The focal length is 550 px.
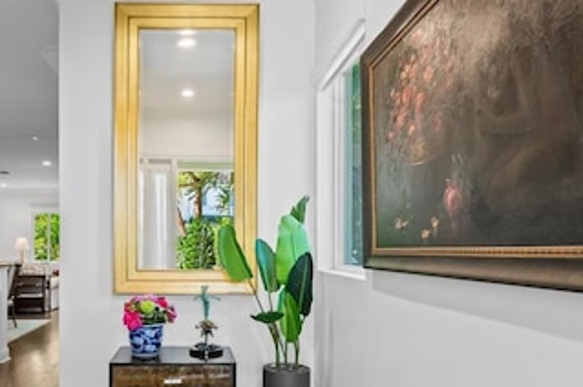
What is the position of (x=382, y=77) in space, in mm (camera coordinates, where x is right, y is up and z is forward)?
(310, 408, 2124)

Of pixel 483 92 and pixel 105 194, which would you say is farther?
pixel 105 194

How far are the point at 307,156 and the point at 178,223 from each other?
858 millimetres

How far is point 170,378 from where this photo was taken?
2.60 m

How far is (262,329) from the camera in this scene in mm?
3169

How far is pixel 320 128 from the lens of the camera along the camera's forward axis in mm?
3268

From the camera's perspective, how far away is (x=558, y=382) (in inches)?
44.7

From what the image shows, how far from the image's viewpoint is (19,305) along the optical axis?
9748mm

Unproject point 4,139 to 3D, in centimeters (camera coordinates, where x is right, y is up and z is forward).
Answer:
(-423, 81, 765)

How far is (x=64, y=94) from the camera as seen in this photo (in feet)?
10.1

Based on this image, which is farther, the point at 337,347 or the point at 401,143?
the point at 337,347

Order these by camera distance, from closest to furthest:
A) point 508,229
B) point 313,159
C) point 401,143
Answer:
point 508,229, point 401,143, point 313,159

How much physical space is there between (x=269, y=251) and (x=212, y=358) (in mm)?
632

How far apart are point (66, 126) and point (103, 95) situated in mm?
279

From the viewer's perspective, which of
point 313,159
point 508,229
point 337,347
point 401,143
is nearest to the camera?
point 508,229

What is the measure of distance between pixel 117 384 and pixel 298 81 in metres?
1.99

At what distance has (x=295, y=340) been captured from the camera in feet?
9.12

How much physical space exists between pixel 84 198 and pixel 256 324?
1.24 metres

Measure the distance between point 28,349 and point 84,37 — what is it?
4.65 metres

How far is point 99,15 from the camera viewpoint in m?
3.18

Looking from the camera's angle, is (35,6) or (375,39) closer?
(375,39)

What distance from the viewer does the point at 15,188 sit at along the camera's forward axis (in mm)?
13050

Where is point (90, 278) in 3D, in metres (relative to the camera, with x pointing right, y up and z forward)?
(-1.17, -0.49, 3.02)
